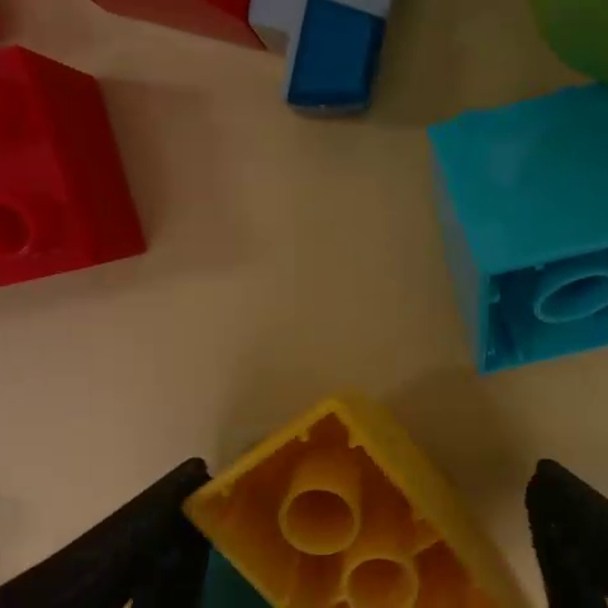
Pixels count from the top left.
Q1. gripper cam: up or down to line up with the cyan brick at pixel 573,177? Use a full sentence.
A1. As shown by the wrist cam, the gripper reaches the cyan brick at pixel 573,177 in aim by moving up.

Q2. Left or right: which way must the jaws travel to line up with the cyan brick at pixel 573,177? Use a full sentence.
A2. The cyan brick at pixel 573,177 lies to the gripper's right.

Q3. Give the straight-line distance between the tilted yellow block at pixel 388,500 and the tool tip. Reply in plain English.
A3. Straight-line range from the fingertips to the tilted yellow block at pixel 388,500: 8mm.

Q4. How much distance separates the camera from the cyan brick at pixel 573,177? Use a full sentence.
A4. The cyan brick at pixel 573,177 sits 66mm from the camera.

